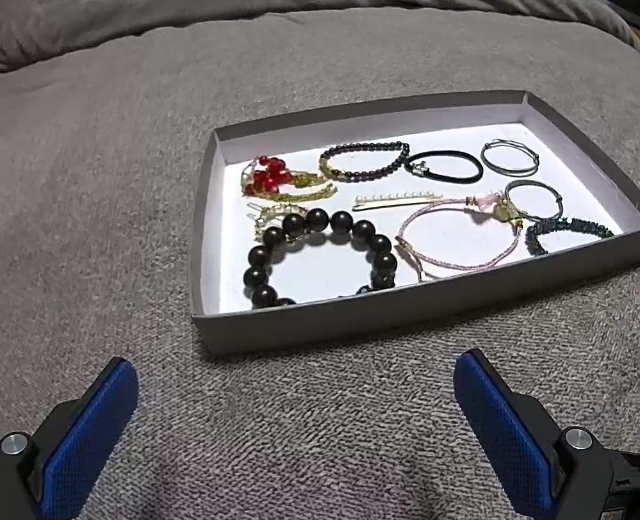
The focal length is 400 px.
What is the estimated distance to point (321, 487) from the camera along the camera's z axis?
0.14 metres

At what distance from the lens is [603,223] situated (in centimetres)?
23.7

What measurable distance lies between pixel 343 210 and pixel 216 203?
0.09 metres

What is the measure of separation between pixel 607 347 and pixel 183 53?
0.64 m

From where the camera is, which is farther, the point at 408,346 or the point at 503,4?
the point at 503,4

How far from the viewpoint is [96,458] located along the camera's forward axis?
7.7 cm

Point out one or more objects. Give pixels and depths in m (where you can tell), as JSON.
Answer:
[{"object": "pink cord bracelet", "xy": [458, 242]}, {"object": "big black bead bracelet", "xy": [320, 256]}, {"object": "black hair tie", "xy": [445, 165]}, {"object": "shallow grey tray", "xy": [387, 319], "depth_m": 0.188}]

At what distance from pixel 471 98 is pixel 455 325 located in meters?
0.22

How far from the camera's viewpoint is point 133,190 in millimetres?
298

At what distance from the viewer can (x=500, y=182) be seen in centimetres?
27.6

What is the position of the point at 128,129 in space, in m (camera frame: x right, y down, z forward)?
(-0.206, -0.141, 0.375)

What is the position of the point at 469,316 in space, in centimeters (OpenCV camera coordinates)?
(7.9, 3.0, 19.6)

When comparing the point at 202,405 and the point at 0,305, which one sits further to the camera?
the point at 0,305

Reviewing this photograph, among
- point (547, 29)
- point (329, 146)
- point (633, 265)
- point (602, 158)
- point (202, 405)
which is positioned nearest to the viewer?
point (202, 405)

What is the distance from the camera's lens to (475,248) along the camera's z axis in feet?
0.76

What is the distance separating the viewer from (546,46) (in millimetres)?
531

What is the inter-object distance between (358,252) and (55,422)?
192 mm

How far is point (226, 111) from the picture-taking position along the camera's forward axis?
0.38 m
